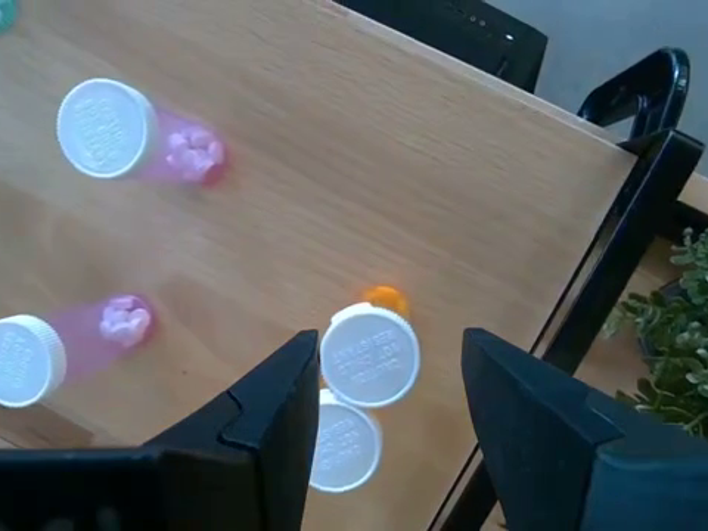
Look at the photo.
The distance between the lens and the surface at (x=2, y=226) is 20.1 cm.
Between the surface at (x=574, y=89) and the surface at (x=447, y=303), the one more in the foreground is the surface at (x=447, y=303).
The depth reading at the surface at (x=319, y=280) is 18.8 cm.
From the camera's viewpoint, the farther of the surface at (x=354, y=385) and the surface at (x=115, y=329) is the surface at (x=115, y=329).
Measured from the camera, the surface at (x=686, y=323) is 19.4 cm away.
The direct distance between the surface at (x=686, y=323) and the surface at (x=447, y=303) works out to 10.1 cm.
